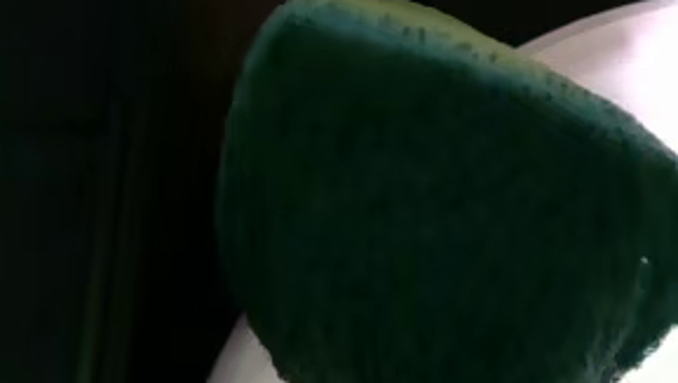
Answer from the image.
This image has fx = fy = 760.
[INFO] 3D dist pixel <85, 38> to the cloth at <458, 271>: 0.066 m.
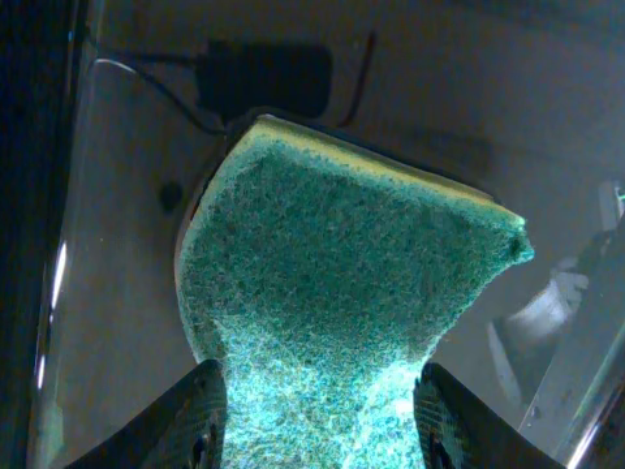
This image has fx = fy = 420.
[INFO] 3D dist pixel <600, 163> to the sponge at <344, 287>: 0.084 m.
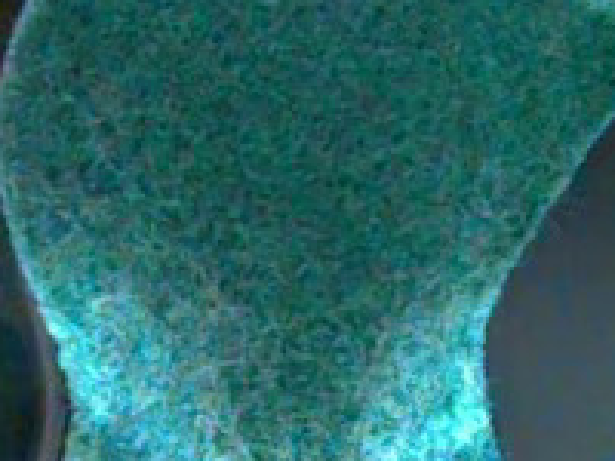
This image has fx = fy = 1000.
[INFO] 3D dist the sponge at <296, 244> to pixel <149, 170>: 0.018 m.
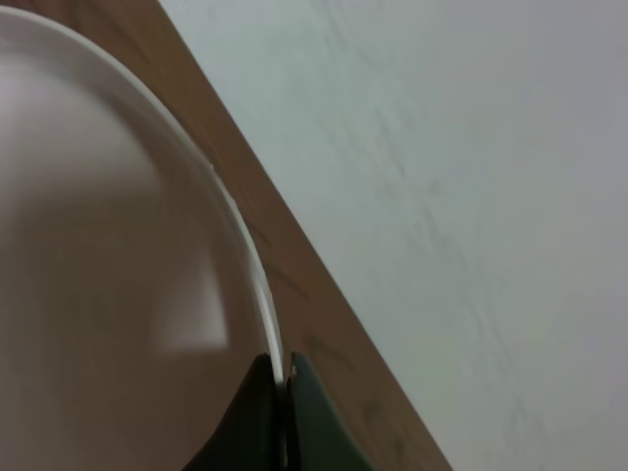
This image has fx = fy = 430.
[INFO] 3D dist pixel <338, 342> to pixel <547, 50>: 0.359 m.
